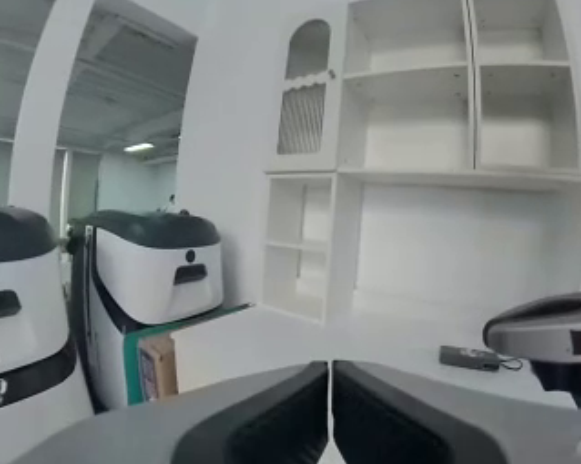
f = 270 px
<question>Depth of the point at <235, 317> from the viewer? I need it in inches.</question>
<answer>37.2 inches</answer>
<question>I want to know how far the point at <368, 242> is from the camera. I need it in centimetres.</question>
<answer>104.6 centimetres</answer>
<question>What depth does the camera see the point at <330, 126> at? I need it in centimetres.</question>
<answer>85.2 centimetres</answer>
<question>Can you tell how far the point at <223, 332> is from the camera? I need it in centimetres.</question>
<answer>82.6 centimetres</answer>
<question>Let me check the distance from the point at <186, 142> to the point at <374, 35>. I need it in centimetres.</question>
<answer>136.7 centimetres</answer>
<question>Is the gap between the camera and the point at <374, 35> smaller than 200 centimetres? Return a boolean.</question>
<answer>True</answer>
